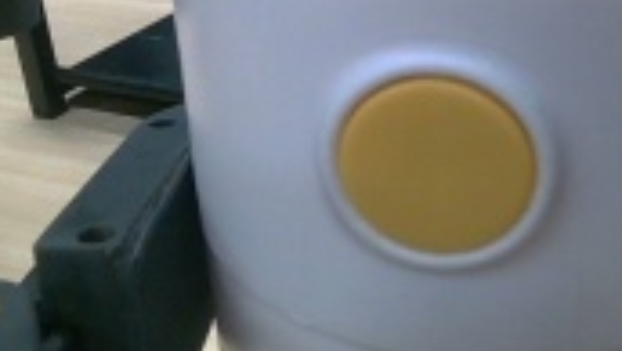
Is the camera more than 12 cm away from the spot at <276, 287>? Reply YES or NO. NO
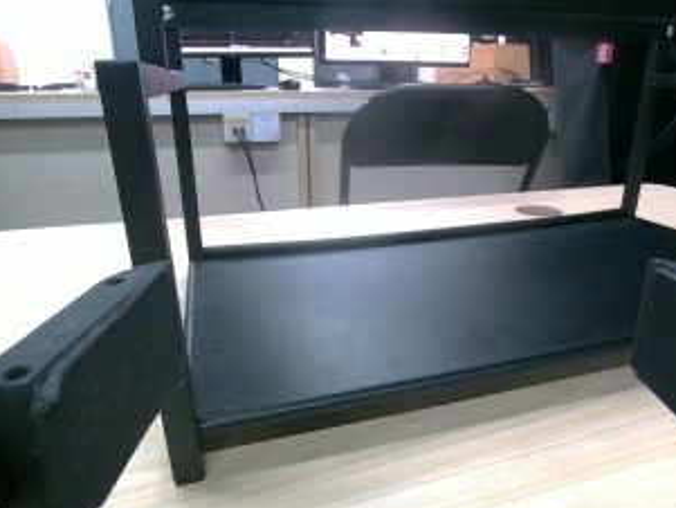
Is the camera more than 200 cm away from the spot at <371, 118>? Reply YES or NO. NO
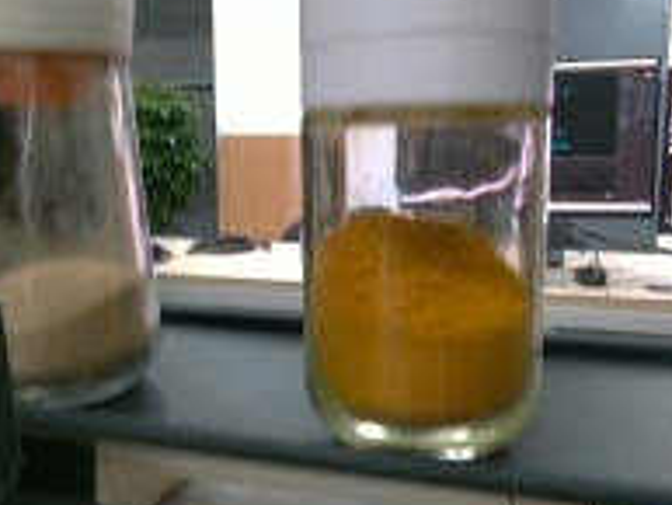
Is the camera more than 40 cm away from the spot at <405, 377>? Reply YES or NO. NO
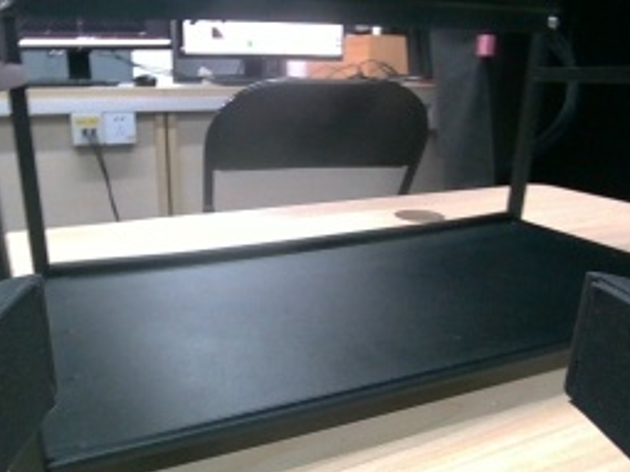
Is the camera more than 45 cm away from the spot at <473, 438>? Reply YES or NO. NO
